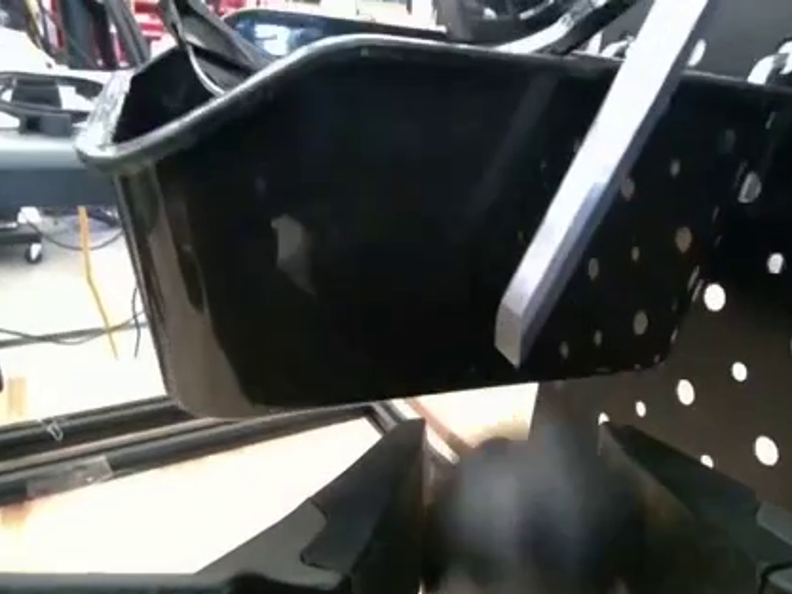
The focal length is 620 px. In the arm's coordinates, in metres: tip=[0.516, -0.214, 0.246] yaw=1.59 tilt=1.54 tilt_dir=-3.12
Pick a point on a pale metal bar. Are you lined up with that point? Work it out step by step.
Pale metal bar: pixel (604, 171)
Spot straight below the gripper: (520, 451)
Gap right in the picture: about 0.005 m
Gap up in the picture: about -0.011 m (measured in the arm's xy plane; from this camera angle, the point appears above the landing spot)
Picture right, in the arm's axes = (cos(yaw), sin(yaw)) = (cos(1.59), sin(1.59)) = (-0.019, 1.000)
Picture up, in the arm's axes = (-sin(yaw), cos(yaw)) = (-1.000, -0.019)
Move = gap right * picture right + gap up * picture up = 0.005 * (-0.019, 1.000) + (-0.011) * (-1.000, -0.019) = (0.011, 0.005) m
Target = tip + move = (0.516, -0.214) + (0.011, 0.005) = (0.527, -0.209) m
Distance to move = sqrt(0.011^2 + 0.005^2) = 0.012 m
Lined up (within 0.02 m)? 0.012 < 0.02, so yes
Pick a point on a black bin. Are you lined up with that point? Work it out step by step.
Black bin: pixel (356, 228)
Spot straight below the gripper: (520, 451)
Gap right in the picture: about -0.027 m
Gap up in the picture: about -0.012 m (measured in the arm's xy plane; from this camera angle, the point appears above the landing spot)
Picture right, in the arm's axes = (cos(yaw), sin(yaw)) = (cos(1.59), sin(1.59)) = (-0.019, 1.000)
Picture up, in the arm's axes = (-sin(yaw), cos(yaw)) = (-1.000, -0.019)
Move = gap right * picture right + gap up * picture up = -0.027 * (-0.019, 1.000) + (-0.012) * (-1.000, -0.019) = (0.013, -0.027) m
Target = tip + move = (0.516, -0.214) + (0.013, -0.027) = (0.529, -0.241) m
Distance to move = sqrt(0.013^2 + (-0.027)^2) = 0.030 m
Lined up (within 0.02 m)? 0.030 >= 0.02, so no
